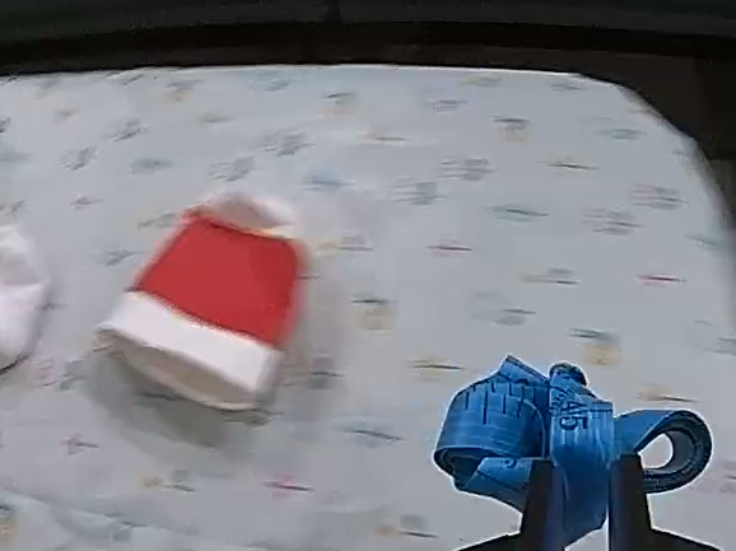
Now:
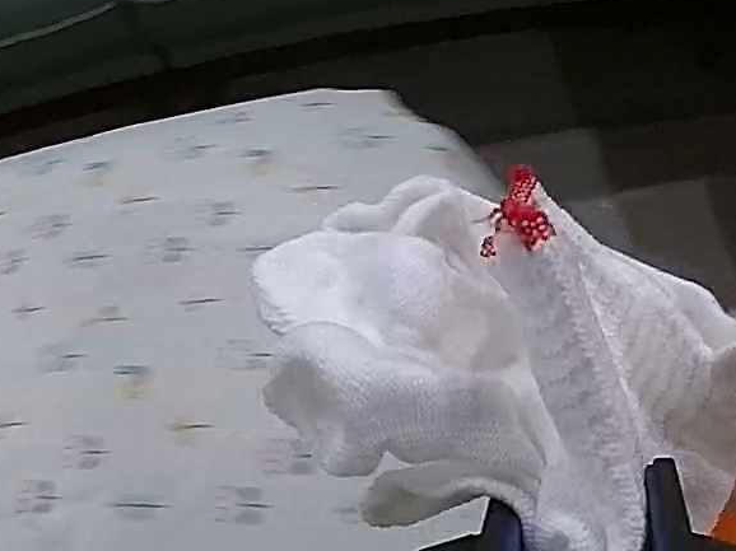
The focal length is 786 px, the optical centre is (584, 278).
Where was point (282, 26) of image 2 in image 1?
[463, 3]
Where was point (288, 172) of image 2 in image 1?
[544, 145]
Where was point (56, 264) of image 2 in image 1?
[286, 180]
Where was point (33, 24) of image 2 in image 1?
out of view
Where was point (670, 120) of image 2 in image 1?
out of view
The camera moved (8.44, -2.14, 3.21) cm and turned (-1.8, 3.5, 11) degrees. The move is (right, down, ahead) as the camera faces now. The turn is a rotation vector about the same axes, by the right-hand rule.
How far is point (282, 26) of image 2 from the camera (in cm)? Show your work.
In image 1: (463, 3)
Lens distortion: too large to triangulate
Depth by eye ≈ 77.1 cm
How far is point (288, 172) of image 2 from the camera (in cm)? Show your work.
In image 1: (544, 145)
Lens distortion: too large to triangulate
Depth by eye ≈ 37.4 cm
